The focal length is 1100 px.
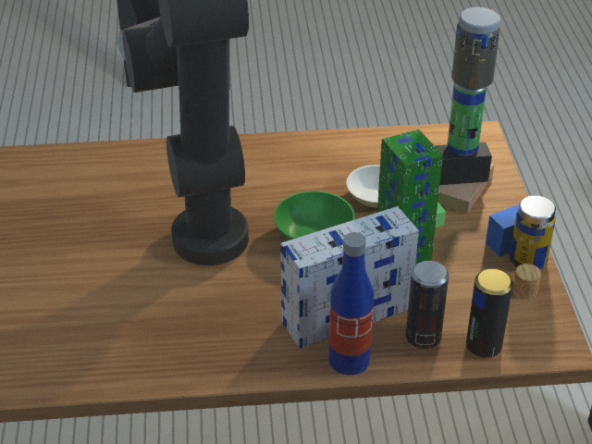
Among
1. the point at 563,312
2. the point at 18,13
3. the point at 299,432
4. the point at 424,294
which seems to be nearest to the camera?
the point at 424,294

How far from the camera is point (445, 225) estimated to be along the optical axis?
6.013ft

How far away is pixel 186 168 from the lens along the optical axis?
1642mm

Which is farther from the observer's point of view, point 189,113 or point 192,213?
point 192,213

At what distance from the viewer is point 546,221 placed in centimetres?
167.7

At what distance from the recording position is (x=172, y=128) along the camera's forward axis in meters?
3.642

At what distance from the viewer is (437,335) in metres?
1.601

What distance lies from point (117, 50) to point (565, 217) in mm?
1748

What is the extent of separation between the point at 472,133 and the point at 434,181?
0.190 meters

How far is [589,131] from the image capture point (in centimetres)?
362.5

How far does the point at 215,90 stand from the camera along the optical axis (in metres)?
1.539

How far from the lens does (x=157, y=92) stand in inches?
149.95

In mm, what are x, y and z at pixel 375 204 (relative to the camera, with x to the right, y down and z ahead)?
(132, -29, 1836)

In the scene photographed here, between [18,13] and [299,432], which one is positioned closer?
[299,432]

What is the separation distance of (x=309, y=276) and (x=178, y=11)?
1.322ft

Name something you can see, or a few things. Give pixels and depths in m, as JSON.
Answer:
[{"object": "box", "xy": [465, 166], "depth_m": 1.850}, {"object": "jar", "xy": [475, 48], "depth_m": 1.699}]

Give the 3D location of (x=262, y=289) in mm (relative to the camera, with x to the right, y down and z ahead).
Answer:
(-53, 106, 1713)

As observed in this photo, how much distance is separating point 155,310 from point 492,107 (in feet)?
7.535
